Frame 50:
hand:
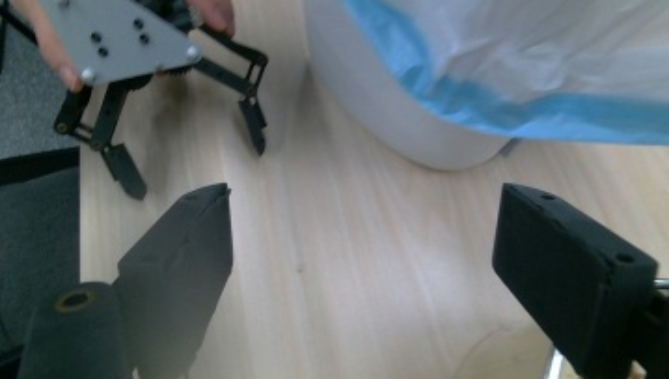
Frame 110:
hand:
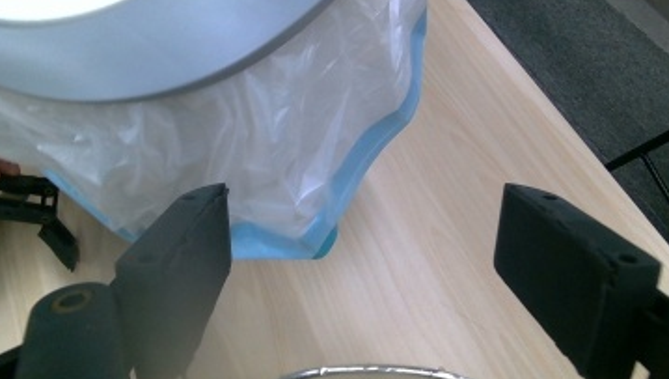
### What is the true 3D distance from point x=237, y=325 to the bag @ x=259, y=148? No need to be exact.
I'd say 0.22 metres.

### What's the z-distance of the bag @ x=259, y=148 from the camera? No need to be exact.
The bag @ x=259, y=148 sits about 0.14 metres away.

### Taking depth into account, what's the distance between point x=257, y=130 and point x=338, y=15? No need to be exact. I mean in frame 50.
Looks like 0.10 metres.

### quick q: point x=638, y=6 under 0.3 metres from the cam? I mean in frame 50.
yes

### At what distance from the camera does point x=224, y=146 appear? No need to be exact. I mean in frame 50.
Estimated at 0.31 metres.

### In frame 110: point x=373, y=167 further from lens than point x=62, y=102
yes

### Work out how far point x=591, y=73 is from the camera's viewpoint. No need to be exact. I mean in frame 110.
Point x=591, y=73 sits about 1.24 metres away.

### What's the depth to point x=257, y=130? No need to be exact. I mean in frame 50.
It's roughly 0.29 metres from the lens.

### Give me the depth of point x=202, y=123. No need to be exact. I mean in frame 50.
Roughly 0.32 metres.

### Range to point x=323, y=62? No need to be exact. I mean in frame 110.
I'd say 0.15 metres.

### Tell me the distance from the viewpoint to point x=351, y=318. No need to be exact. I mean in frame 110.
0.32 metres from the camera.

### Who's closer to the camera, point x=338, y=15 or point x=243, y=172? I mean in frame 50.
It's point x=338, y=15.

